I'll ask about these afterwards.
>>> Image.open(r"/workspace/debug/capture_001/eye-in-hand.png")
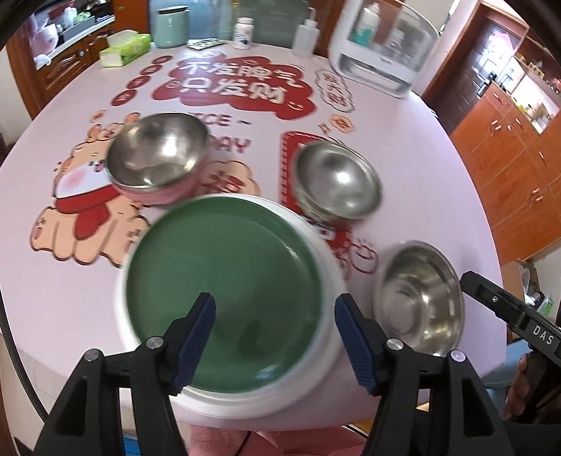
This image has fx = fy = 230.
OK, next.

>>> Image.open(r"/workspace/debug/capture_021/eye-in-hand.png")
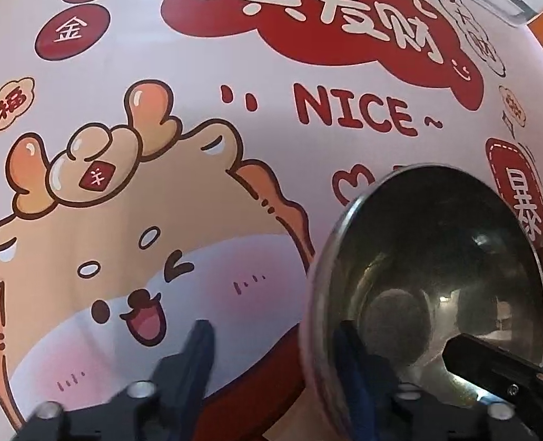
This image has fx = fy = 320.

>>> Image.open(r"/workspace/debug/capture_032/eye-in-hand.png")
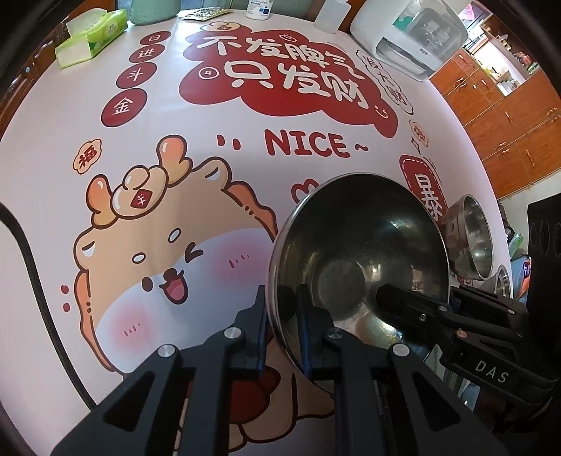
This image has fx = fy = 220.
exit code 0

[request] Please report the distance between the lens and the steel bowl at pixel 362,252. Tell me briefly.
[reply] The steel bowl at pixel 362,252 sits about 14.6 cm away.
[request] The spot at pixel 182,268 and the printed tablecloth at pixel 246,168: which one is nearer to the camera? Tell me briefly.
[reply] Pretty sure it's the spot at pixel 182,268.
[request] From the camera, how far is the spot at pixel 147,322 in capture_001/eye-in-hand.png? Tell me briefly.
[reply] 15.3 cm or so.
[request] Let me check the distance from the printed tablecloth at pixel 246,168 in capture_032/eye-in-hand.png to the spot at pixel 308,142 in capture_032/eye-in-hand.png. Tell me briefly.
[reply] 7.4 cm
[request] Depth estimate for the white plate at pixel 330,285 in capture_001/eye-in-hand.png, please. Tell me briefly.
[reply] About 22.6 cm from the camera.
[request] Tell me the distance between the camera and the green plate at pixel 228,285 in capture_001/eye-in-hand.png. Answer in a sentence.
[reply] The camera is 20.1 cm from the green plate at pixel 228,285 in capture_001/eye-in-hand.png.
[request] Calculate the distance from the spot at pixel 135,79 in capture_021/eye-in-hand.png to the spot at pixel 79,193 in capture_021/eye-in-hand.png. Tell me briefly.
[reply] Around 7.5 cm, point to point.
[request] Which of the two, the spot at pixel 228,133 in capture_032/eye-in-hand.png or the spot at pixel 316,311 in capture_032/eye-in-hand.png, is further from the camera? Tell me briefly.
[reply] The spot at pixel 228,133 in capture_032/eye-in-hand.png is farther.
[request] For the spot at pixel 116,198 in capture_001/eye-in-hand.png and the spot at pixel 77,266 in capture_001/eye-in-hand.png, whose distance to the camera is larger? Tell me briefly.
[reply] The spot at pixel 116,198 in capture_001/eye-in-hand.png is further.
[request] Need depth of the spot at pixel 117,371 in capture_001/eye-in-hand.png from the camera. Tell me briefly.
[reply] Looks like 5.6 cm.
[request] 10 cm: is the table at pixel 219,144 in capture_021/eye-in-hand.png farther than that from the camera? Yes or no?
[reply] yes
